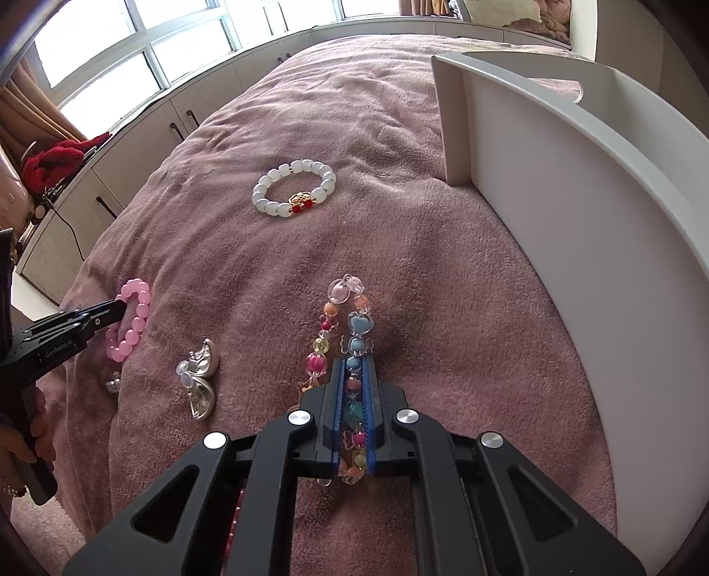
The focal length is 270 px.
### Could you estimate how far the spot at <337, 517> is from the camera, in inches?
3.6 in

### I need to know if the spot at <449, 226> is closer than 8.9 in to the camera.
yep

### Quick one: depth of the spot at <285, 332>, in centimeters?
13.6 cm

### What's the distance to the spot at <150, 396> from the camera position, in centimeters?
13.2 cm

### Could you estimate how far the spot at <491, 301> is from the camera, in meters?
0.121 m

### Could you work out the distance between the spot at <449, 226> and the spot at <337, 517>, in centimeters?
16.2 cm

